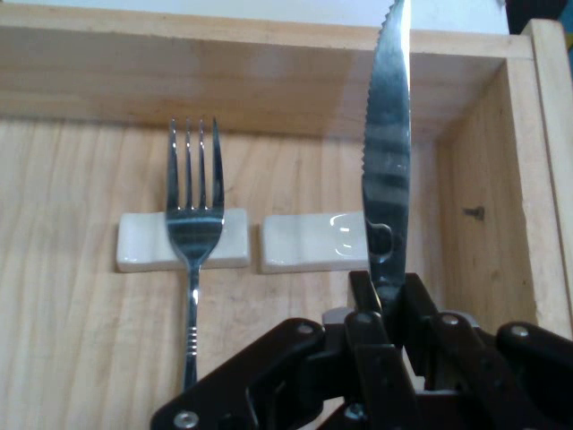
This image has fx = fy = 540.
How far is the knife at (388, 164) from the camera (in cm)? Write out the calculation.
Real size ≈ 1.4 cm
Opposite edges: (364, 164), (409, 165)
Size in the image = √((409 − 364)² + (165 − 164)²) = 45 px
Depth = focal length × real size / size in the image = 540 × 1.4 / 45 = 16.8 cm
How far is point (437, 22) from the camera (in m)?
0.410
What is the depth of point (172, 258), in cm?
31.3
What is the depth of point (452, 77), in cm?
30.3
